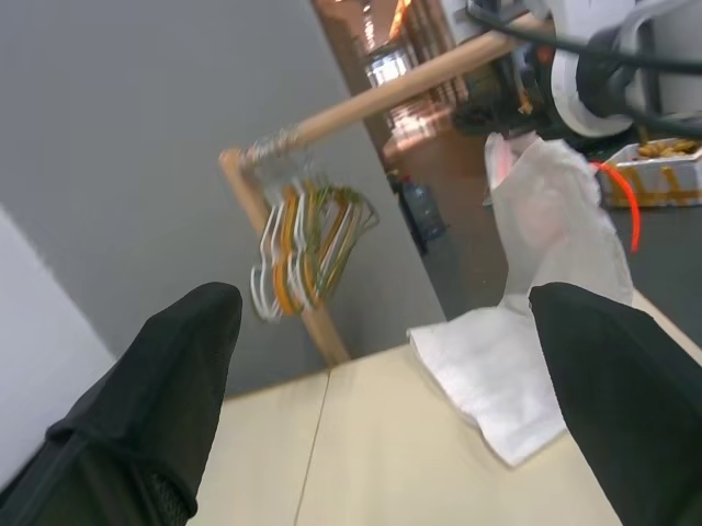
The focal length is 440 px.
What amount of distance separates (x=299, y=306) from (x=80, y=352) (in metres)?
0.451

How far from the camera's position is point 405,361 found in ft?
1.809

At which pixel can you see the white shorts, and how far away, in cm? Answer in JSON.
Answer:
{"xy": [517, 379], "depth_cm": 43.7}

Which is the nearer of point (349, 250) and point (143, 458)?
point (143, 458)

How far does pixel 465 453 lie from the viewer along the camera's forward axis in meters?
0.386

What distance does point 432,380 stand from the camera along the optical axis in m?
0.493

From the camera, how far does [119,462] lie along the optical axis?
0.205ft

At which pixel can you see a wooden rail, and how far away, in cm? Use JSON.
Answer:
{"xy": [438, 75], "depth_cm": 46.3}

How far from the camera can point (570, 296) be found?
0.088 m

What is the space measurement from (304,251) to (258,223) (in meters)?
0.089

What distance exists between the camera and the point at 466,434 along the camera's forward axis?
404mm

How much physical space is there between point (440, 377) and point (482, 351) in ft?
0.191

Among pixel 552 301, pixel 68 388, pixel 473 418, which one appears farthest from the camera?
pixel 68 388

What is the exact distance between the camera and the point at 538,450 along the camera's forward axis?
35.6 cm

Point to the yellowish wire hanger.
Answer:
[294, 236]

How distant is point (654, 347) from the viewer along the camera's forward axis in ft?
0.223

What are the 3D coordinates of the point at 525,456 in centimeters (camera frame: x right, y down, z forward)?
(14.5, 15.9, 35.6)

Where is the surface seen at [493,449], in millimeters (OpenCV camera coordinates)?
(124, 162, 376)

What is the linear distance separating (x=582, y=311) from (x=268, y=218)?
496mm

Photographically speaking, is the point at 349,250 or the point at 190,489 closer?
the point at 190,489
